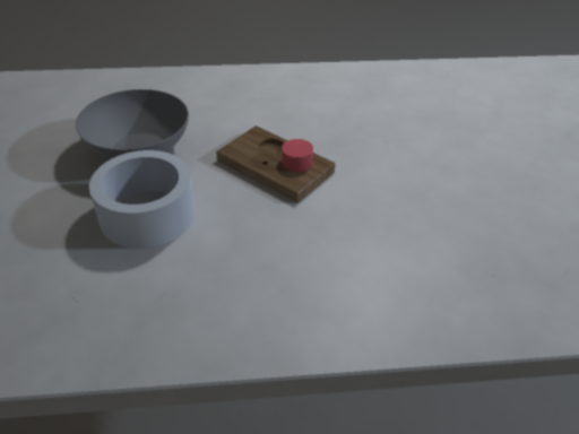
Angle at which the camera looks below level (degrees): 43
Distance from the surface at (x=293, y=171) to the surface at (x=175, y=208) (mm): 149
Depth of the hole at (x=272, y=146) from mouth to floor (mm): 6
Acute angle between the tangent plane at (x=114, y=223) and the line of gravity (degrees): 0
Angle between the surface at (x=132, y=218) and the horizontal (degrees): 89
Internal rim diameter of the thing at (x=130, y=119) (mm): 125
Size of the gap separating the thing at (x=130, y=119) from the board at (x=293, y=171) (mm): 42
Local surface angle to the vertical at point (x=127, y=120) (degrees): 45
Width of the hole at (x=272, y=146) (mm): 32
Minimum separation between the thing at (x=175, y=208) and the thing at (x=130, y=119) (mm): 5
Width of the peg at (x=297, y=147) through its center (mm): 35
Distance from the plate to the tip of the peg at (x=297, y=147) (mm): 20
